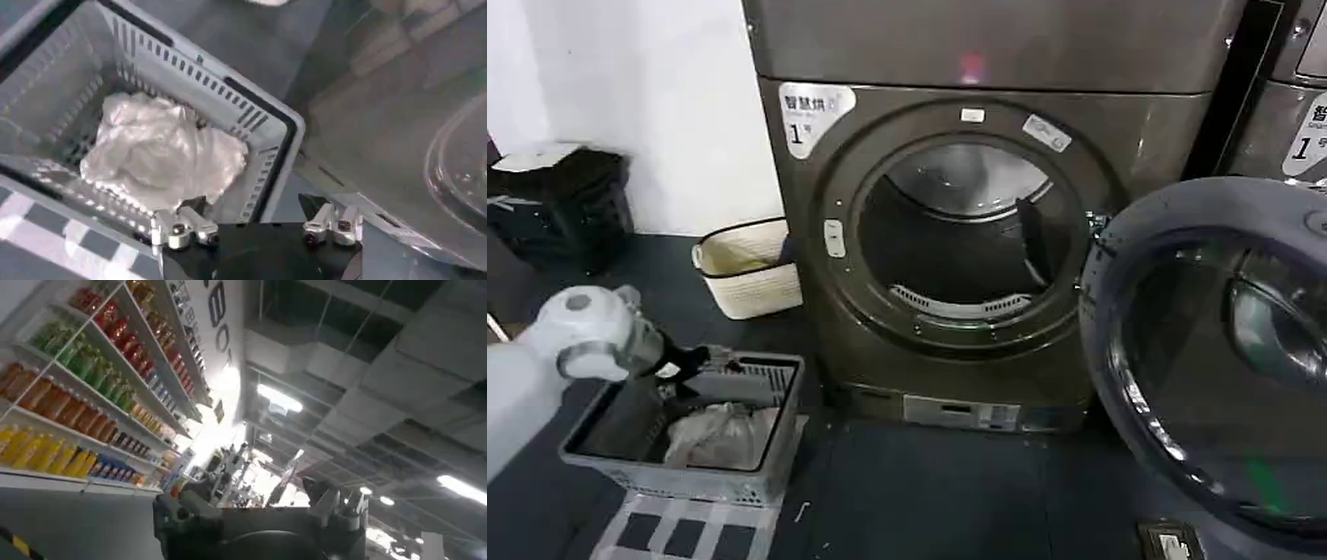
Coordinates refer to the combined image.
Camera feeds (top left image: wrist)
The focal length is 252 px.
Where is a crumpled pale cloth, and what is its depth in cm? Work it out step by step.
Location: (163, 152)
Endpoints: (98, 133), (230, 184)
Apparent size = √((230 - 98)² + (184 - 133)²) = 142 px
True size ≈ 27.1 cm
Depth = focal length × true size / apparent size = 252 × 27.1 / 142 = 48.1 cm
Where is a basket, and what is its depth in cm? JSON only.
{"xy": [262, 129], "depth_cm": 46.2}
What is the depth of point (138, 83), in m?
0.51
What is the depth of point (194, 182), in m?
0.50
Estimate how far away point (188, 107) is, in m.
0.51
